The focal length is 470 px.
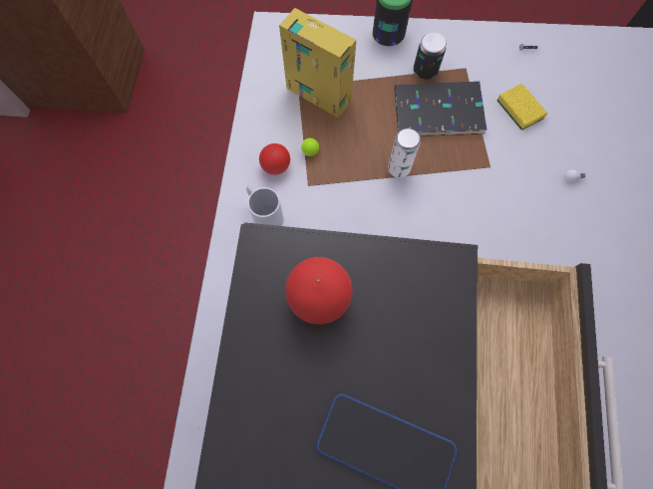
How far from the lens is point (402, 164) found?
1.071 m

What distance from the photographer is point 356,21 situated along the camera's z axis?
129.3cm

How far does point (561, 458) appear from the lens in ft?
2.041

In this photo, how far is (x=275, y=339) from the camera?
1.965 ft

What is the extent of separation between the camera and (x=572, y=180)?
1.118m

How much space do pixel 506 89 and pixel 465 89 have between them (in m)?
0.109

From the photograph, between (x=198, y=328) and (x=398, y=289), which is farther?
(x=198, y=328)

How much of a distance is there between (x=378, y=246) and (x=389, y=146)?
0.580m

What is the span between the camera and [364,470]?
0.543 meters

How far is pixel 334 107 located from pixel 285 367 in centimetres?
75.3

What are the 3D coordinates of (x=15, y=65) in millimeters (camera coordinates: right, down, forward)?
(-1323, -764, 1919)

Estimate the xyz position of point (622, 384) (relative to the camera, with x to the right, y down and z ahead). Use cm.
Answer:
(58.1, 27.7, 98.8)

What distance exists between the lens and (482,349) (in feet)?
2.216

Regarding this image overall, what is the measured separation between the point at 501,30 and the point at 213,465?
1243 mm

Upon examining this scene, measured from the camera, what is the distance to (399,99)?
1189mm

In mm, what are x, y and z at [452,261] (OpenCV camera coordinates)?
(162, 22, 634)

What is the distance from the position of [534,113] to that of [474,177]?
0.711ft

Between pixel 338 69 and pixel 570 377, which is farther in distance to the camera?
pixel 338 69

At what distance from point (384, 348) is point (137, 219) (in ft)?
5.580

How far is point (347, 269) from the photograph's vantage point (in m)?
0.630
